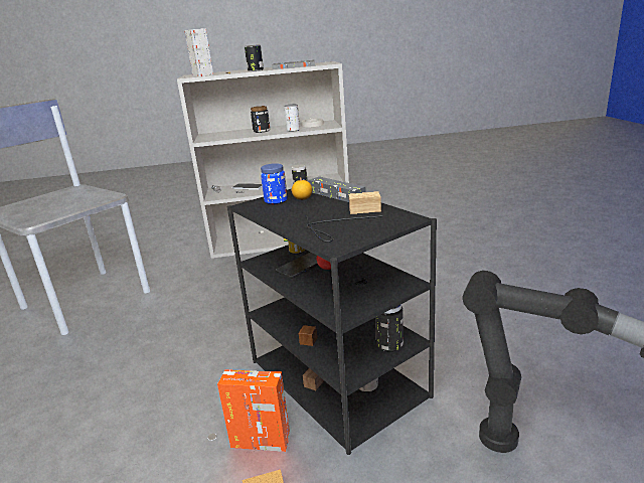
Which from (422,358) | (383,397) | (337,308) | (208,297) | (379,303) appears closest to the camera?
(337,308)

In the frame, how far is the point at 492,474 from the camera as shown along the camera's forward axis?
3.842ft

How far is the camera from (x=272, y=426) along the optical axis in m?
1.25

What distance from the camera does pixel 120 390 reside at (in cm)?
156.8

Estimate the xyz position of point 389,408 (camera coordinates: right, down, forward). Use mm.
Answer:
(197, 482, 1385)

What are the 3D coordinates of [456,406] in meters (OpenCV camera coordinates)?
(0.390, 0.478, 1.388)

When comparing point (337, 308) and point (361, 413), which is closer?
point (337, 308)

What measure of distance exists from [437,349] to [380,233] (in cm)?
67.5

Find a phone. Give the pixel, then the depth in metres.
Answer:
[298,266], 1.421 metres

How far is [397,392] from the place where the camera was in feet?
4.72

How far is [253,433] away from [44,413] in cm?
72.2

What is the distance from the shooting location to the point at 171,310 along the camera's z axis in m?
2.02

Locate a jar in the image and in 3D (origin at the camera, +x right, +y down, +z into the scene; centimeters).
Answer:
(389, 329), at (18.3, 23.7, 128.8)

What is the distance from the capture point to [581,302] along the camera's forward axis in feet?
3.46

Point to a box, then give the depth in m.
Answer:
[334,188], 1.393 m

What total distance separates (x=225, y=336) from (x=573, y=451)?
46.31 inches

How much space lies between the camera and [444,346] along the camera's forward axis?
1.65 metres

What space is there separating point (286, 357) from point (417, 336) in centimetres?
49.0

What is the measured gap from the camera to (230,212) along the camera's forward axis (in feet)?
4.67

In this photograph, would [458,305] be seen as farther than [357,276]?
Yes
